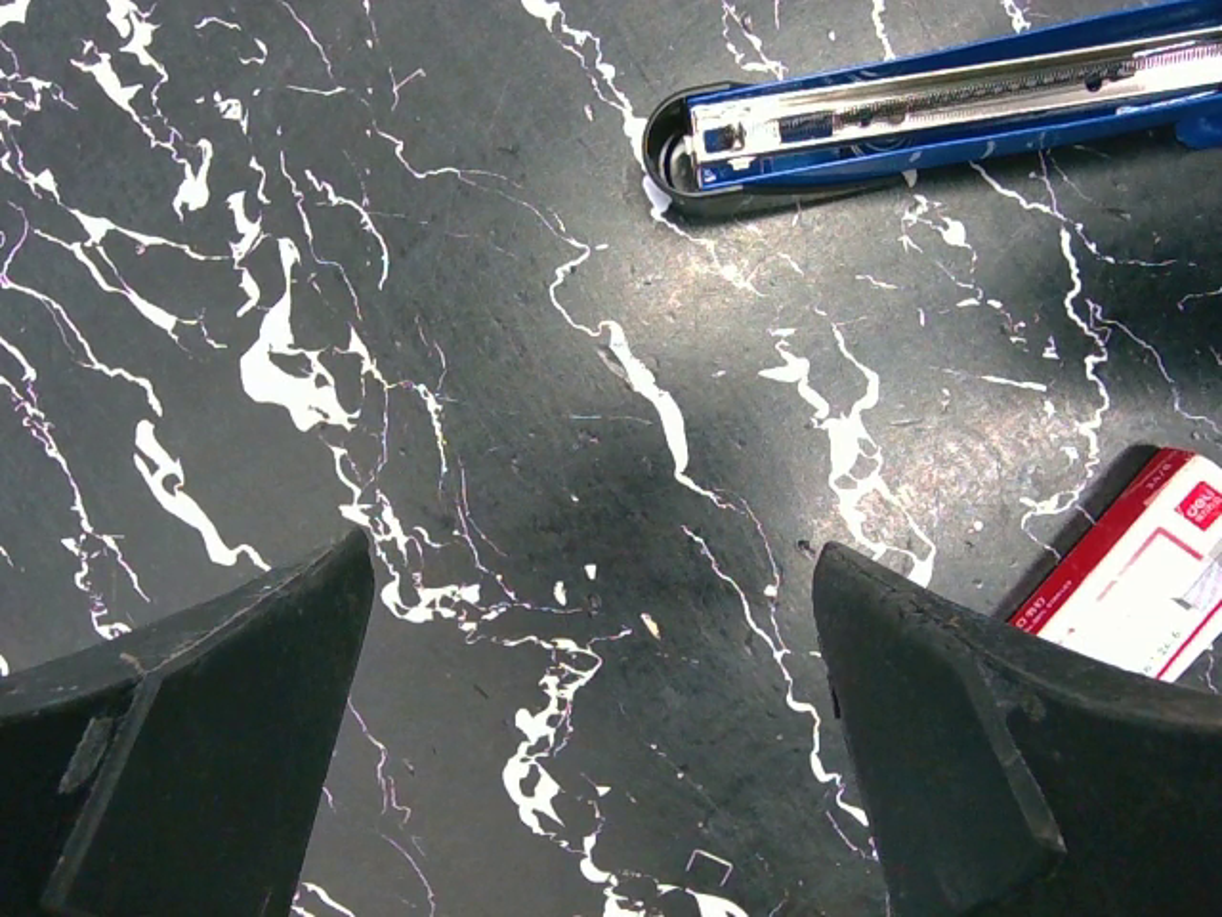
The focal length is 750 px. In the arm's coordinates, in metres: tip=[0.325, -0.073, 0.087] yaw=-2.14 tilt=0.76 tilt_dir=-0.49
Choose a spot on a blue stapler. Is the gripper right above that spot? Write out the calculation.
Blue stapler: pixel (732, 148)
Where the gripper would land: (610, 499)
Offset right in the picture ~ 0.031 m
Offset up in the picture ~ 0.091 m
Picture right, in the arm's axes = (cos(yaw), sin(yaw)) = (cos(-2.14), sin(-2.14)) = (-0.539, -0.842)
Picture up, in the arm's axes = (-sin(yaw), cos(yaw)) = (0.842, -0.539)
Move = offset right * picture right + offset up * picture up = 0.031 * (-0.539, -0.842) + 0.091 * (0.842, -0.539) = (0.060, -0.075) m
Goal = tip + move = (0.325, -0.073) + (0.060, -0.075) = (0.385, -0.148) m
Distance to move = sqrt(0.060**2 + (-0.075)**2) = 0.096 m
Lined up (within 0.02 m)? 0.096 >= 0.02, so no
